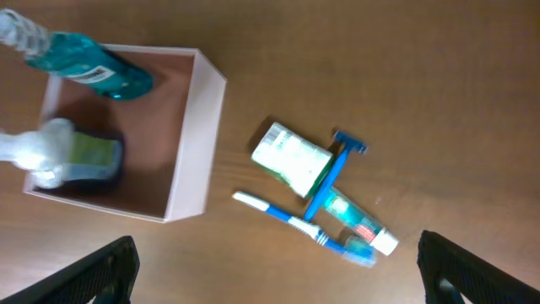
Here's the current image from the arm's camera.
| the bottle near column 64, row 54 position wrt fingertips | left by 216 millimeters, up by 45 millimeters and forward by 229 millimeters |
| Euclidean distance to the box near column 165, row 122 from fingertips | 350 millimeters |
